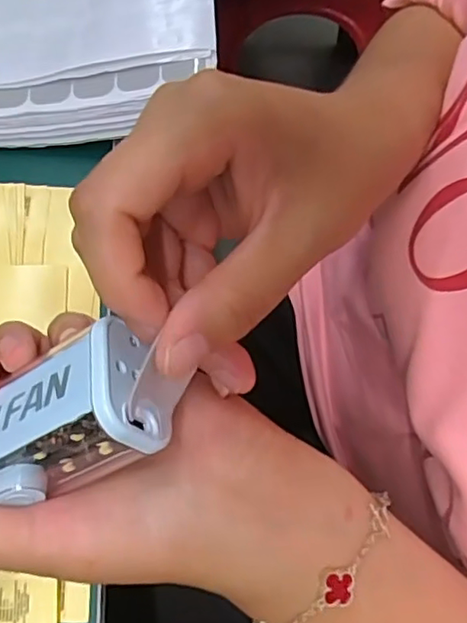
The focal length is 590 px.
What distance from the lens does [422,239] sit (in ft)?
0.787

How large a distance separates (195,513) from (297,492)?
0.108ft

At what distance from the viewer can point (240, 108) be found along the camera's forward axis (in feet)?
0.508

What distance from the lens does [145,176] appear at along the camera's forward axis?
0.147 metres

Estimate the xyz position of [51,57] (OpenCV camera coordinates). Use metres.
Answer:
(-0.109, -0.151, 0.332)

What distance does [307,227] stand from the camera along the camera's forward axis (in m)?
0.173

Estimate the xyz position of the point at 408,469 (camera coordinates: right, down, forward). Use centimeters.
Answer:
(9.4, 8.7, 34.7)

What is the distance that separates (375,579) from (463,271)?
11.1cm

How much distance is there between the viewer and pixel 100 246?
0.148 m

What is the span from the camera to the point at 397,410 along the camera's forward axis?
0.352m

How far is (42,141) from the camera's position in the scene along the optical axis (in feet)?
1.099

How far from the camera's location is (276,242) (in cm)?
16.9

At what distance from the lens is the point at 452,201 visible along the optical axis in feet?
0.753

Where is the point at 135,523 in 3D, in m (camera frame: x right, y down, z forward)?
(-0.029, 0.061, 0.169)

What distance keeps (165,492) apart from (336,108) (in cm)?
12.6

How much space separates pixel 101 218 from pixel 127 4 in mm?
258
